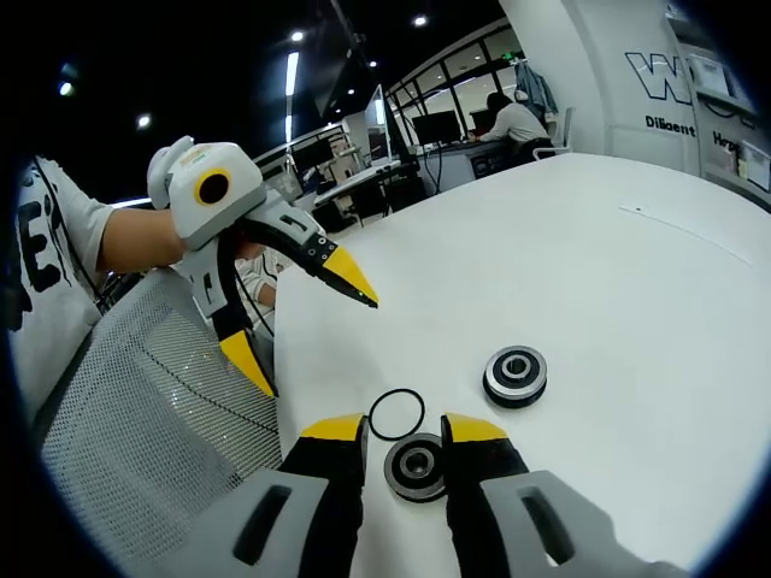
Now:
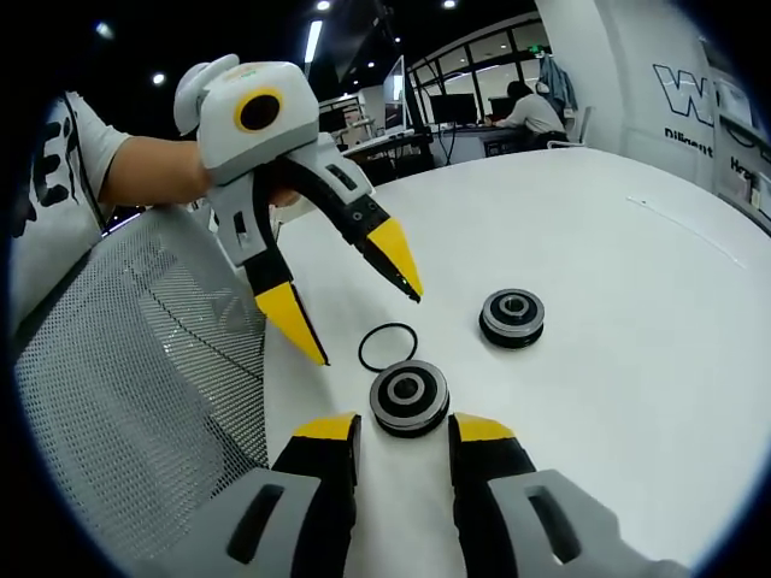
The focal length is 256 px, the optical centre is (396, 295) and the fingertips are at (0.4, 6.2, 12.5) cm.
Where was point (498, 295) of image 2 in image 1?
[500, 355]
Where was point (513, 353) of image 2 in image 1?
[518, 411]
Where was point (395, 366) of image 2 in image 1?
[406, 438]
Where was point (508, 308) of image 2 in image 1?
[511, 371]
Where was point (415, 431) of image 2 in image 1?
[427, 499]
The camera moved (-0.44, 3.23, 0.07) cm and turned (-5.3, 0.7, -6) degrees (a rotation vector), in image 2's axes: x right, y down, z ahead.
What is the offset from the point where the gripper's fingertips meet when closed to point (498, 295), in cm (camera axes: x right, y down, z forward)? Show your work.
In image 1: (500, 355)
Lens distortion: too large to triangulate
Estimated depth: about 16.3 cm
Right of the camera: about 6.8 cm
Down from the camera: about 0.0 cm
Offset = (right, down, depth) - fingertips = (6.8, 0.0, 16.3) - (0.4, 6.2, 12.5) = (6.4, -6.2, 3.8) cm
Is that point where the fingertips would close? no
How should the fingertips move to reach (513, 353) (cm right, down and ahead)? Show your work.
In image 1: (518, 411)
Lens distortion: too large to triangulate
Estimated depth: about 14.4 cm
Right of the camera: about 7.3 cm
Down from the camera: about 3.6 cm
Offset = (right, down, depth) - fingertips = (7.3, 3.6, 14.4) - (0.4, 6.2, 12.5) = (6.9, -2.6, 1.9) cm
Is that point where the fingertips would close? no
